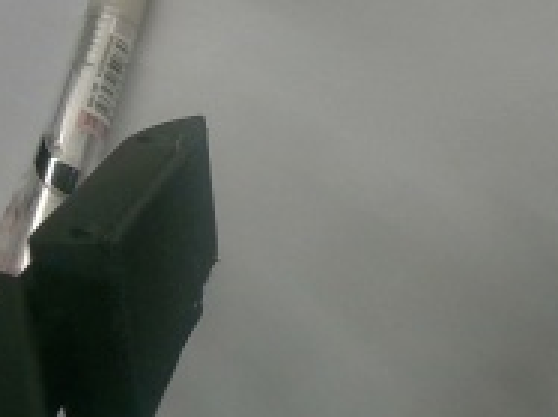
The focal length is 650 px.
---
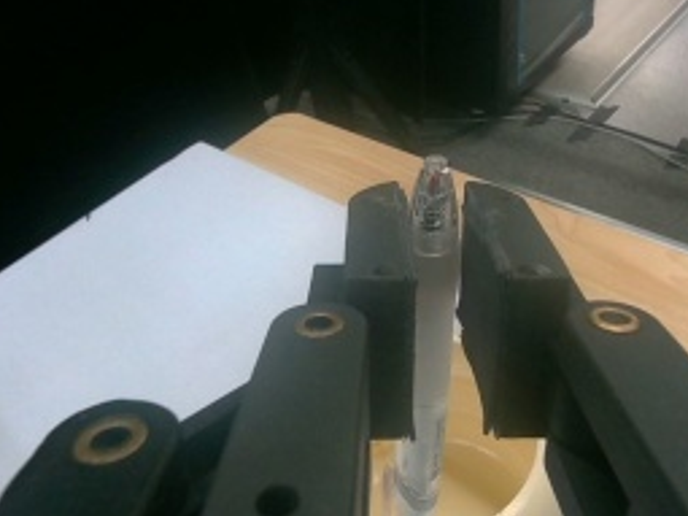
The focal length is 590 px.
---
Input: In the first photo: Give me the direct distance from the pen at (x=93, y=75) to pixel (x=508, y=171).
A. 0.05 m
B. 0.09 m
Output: B
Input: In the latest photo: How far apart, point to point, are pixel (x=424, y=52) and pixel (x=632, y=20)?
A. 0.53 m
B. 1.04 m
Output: B
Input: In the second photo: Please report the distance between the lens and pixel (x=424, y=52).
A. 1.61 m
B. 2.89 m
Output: A
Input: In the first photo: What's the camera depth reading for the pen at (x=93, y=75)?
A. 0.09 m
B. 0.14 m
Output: B
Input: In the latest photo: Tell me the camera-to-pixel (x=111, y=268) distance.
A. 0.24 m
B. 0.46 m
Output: B
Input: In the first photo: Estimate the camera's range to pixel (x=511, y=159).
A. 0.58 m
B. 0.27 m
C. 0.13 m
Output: C
